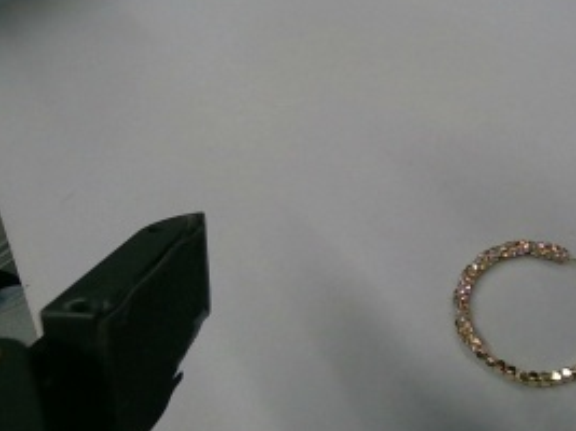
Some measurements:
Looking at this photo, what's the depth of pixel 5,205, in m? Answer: 0.251 m
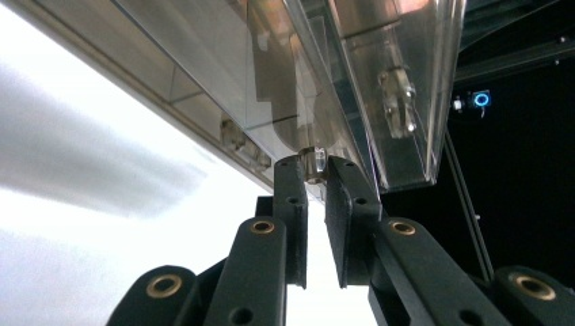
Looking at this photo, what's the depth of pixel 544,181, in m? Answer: 1.218 m
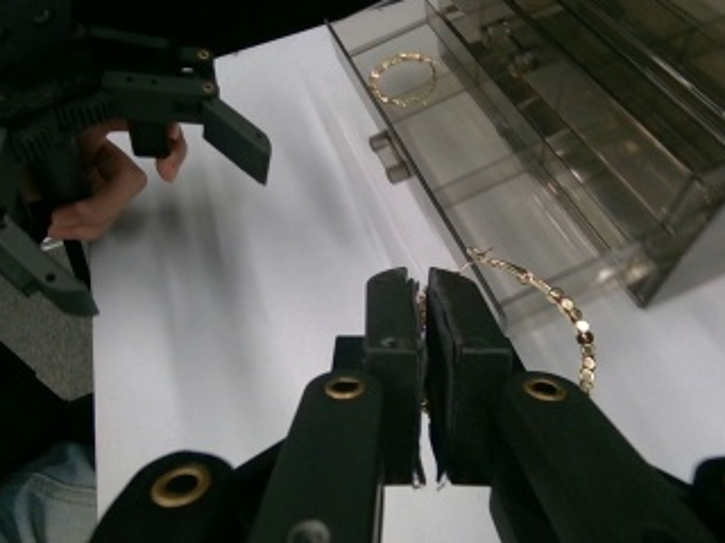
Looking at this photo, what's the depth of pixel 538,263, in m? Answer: 0.268 m
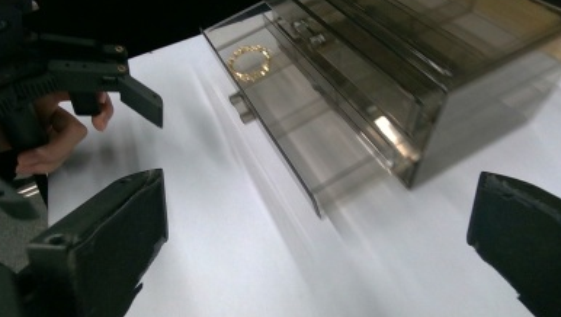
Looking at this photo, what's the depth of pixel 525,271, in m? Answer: 0.071 m
